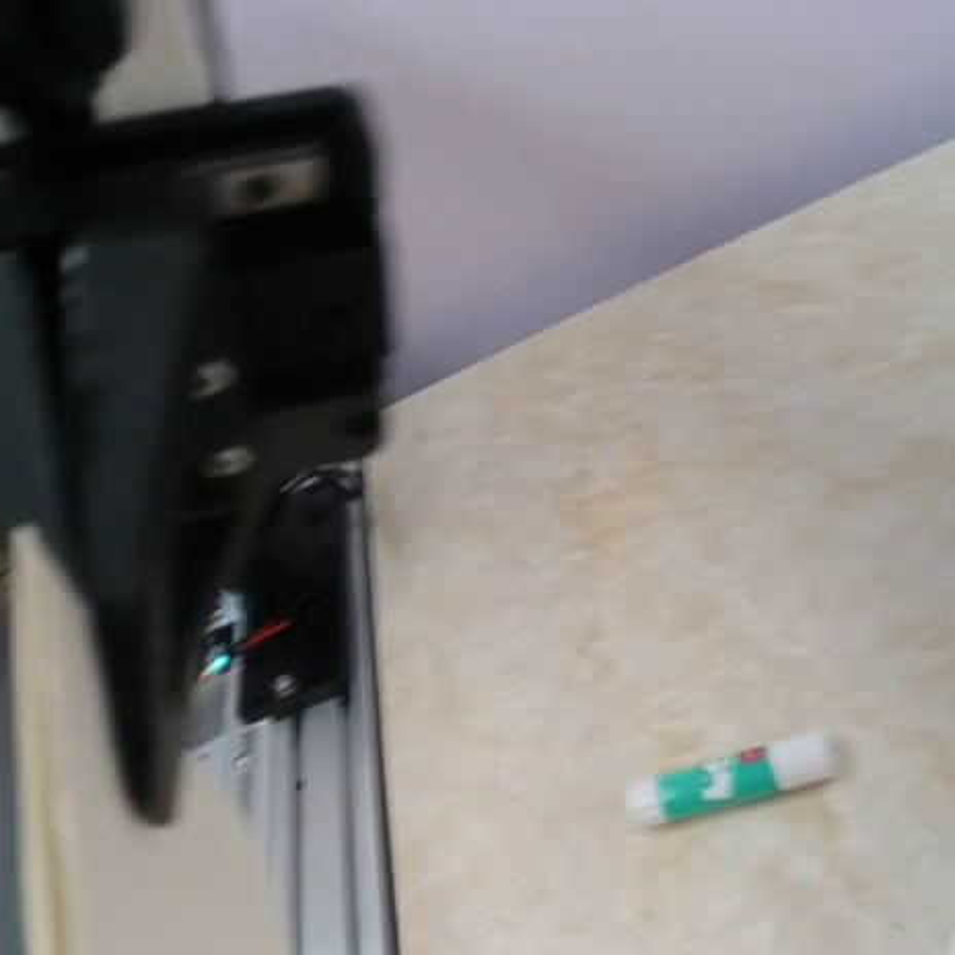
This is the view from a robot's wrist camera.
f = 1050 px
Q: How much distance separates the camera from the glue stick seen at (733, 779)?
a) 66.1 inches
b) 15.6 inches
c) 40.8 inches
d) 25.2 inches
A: b
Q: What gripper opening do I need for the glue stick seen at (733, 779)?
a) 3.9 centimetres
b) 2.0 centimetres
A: b
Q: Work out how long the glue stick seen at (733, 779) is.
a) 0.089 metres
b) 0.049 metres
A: a
